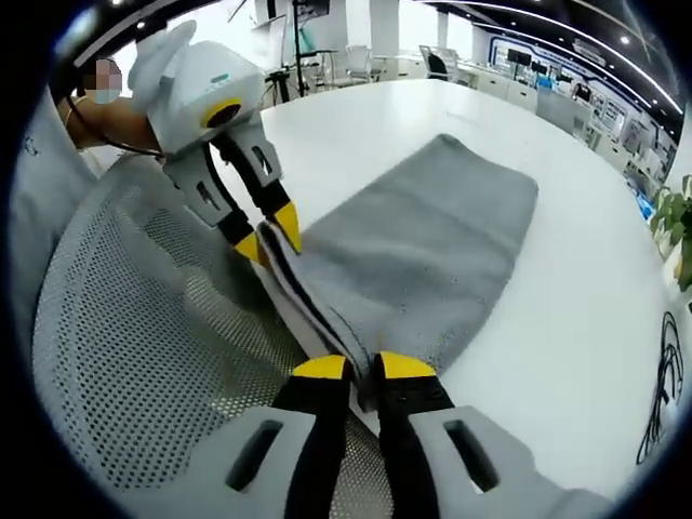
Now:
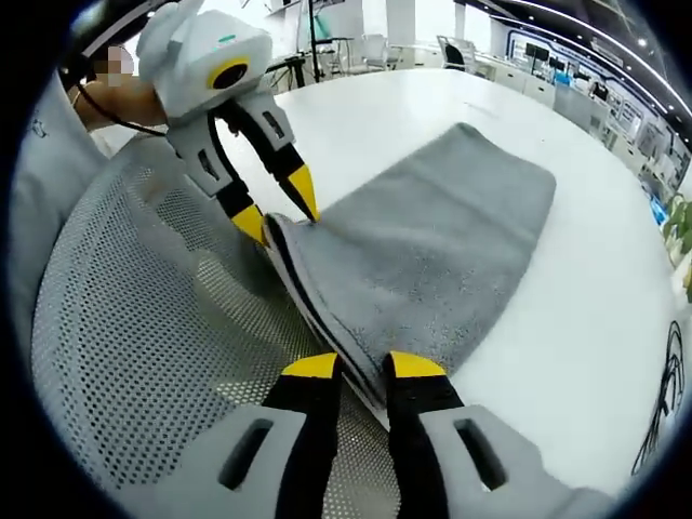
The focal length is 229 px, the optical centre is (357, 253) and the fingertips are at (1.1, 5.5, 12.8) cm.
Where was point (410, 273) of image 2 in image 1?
[394, 283]
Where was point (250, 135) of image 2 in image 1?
[239, 168]
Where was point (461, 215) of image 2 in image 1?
[443, 226]
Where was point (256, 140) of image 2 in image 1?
[246, 174]
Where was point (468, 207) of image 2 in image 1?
[451, 217]
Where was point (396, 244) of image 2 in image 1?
[379, 258]
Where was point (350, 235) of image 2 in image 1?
[335, 251]
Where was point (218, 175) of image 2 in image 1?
[218, 206]
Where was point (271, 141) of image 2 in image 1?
[259, 176]
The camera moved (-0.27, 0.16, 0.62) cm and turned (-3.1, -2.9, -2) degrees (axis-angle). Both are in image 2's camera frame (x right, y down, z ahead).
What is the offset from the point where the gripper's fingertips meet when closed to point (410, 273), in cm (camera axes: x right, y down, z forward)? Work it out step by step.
Match in image 1: (394, 283)
Lens distortion: small
Without the rotation = (394, 283) rotated by (3.1, 2.9, 2) degrees = (405, 272)
Shift in x = 405 - 410 = -5 px, too small to triangulate
Estimated depth ≈ 17.0 cm
Right of the camera = (x - centre x) × depth / focal length = (410 - 357) × 17.0 / 229 = 3.9 cm
Down from the camera = (y - centre y) × depth / focal length = (273 - 253) × 17.0 / 229 = 1.5 cm
From the fingertips = (right, down, depth) - fingertips = (3.9, 1.5, 17.0) - (1.1, 5.5, 12.8) = (2.8, -4.0, 4.2) cm
Between the fingers? no
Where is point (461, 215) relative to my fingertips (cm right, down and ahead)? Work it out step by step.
Match in image 1: (443, 226)
Lens distortion: small
Without the rotation = (443, 226) rotated by (3.1, 2.9, 2) degrees = (458, 216)
Shift in x = 458 - 461 = -3 px, too small to triangulate
Estimated depth ≈ 20.0 cm
Right of the camera ≈ 9.9 cm
Down from the camera ≈ -3.6 cm
From the fingertips = (right, down, depth) - fingertips = (9.9, -3.6, 20.0) - (1.1, 5.5, 12.8) = (8.8, -9.1, 7.2) cm
Between the fingers? no
